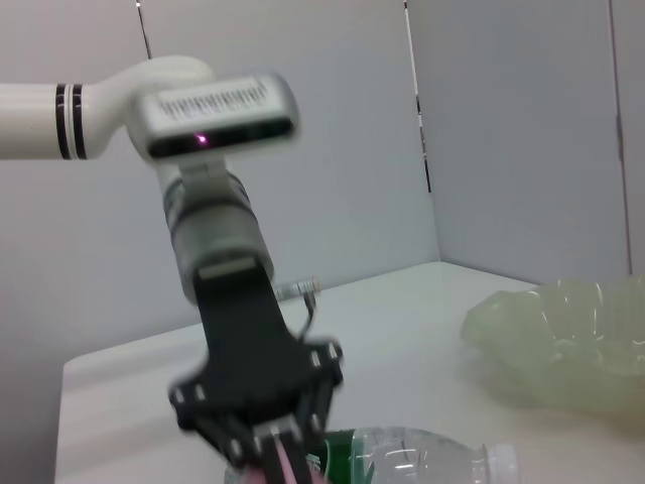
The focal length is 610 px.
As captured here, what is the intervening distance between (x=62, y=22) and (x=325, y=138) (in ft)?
1.273

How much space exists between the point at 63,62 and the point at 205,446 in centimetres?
55.0

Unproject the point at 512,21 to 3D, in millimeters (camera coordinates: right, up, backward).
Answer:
(222, 269, -747)

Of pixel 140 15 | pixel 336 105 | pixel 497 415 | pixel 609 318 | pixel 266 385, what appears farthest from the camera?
pixel 336 105

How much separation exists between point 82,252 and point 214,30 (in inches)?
14.12

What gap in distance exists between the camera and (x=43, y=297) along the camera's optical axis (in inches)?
32.73

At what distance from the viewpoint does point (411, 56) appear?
0.972 m

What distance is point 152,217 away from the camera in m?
0.868

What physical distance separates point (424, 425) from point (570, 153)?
38.5 cm

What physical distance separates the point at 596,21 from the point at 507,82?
156 mm

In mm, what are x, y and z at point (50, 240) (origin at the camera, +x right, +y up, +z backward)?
(-373, 4, -825)

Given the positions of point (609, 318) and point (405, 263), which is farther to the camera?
point (405, 263)

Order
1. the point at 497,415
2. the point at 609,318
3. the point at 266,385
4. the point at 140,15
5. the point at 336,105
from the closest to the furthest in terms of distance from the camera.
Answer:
the point at 266,385 < the point at 497,415 < the point at 609,318 < the point at 140,15 < the point at 336,105

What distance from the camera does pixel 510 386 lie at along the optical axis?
1.777 ft

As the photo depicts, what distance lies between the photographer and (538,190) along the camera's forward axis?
774mm

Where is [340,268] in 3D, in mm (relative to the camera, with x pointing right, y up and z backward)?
(17, -41, -980)

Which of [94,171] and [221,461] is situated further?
[94,171]

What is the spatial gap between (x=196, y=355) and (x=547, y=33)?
22.20 inches

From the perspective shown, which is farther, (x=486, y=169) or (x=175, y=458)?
(x=486, y=169)

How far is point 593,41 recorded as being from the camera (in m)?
0.644

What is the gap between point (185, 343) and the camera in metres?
0.819

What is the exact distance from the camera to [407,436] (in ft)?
1.250

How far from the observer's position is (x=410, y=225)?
3.329ft
